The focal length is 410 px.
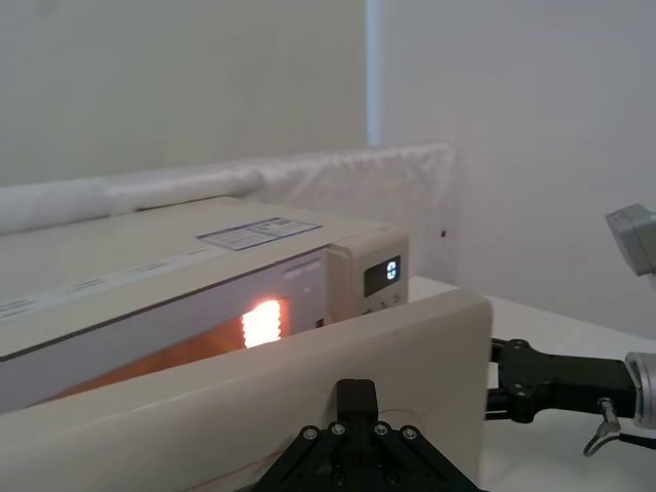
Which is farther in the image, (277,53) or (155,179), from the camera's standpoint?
(277,53)

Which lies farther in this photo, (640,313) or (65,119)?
(640,313)

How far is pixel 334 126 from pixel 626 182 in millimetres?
565

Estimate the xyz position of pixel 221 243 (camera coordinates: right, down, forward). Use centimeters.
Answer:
(-8.7, -0.2, 32.4)

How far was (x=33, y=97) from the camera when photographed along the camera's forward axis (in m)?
0.468

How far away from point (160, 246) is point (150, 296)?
10.4 cm

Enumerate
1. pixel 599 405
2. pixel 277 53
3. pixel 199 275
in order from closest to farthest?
pixel 199 275
pixel 599 405
pixel 277 53

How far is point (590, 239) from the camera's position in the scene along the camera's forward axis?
0.790 meters

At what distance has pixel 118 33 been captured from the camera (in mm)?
520

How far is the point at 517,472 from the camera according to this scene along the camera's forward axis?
0.398 m

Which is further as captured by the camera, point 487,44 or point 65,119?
point 487,44

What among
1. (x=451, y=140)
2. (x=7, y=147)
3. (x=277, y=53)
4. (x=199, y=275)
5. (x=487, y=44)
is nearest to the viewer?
(x=199, y=275)

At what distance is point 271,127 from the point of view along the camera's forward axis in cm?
73.5

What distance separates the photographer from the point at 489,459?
1.361ft

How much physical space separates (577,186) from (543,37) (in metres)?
0.288

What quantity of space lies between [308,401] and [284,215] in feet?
0.883

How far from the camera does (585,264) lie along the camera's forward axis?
804 millimetres

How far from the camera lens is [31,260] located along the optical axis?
0.963ft

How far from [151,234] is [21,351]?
0.652ft

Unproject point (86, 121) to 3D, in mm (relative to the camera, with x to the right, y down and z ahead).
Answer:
(-311, -159, 511)

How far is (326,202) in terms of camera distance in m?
0.677

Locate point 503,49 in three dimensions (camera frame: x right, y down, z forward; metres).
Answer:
(0.344, -0.393, 0.805)

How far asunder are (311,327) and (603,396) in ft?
0.758
